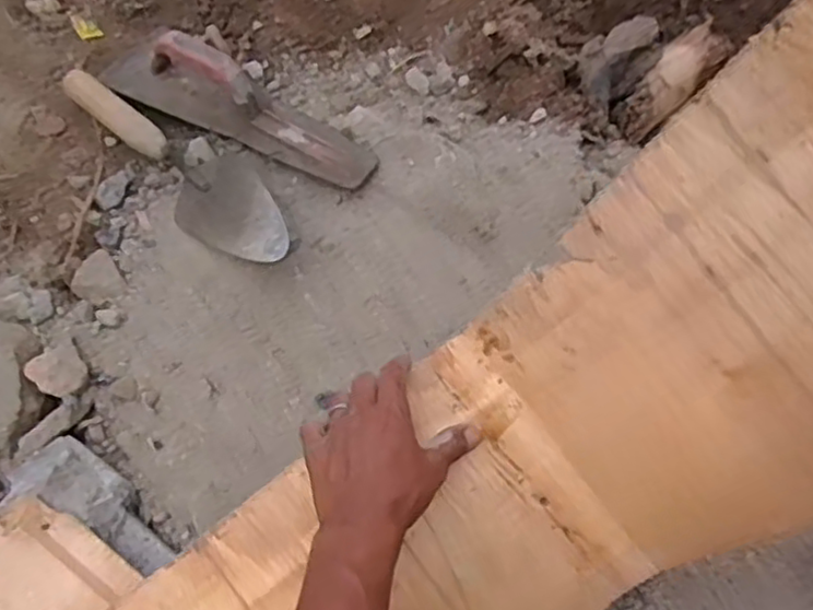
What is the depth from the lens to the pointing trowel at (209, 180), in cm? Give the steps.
Opposite edges: (66, 93), (289, 235)
Actual span parallel to the image plane ~ 26.0 cm
Span in pixels = sqrt((289 - 66)**2 + (235 - 93)**2) = 264 px
Focal length ~ 730 px
Depth = focal length * actual span / span in pixels = 730 * 26.0 / 264 = 71.9 cm
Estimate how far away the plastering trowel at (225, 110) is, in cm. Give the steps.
Opposite edges: (119, 57), (377, 167)
Actual span parallel to the image plane ~ 28.2 cm
Span in pixels = sqrt((377 - 119)**2 + (167 - 57)**2) = 280 px
Depth = focal length * actual span / span in pixels = 730 * 28.2 / 280 = 73.5 cm
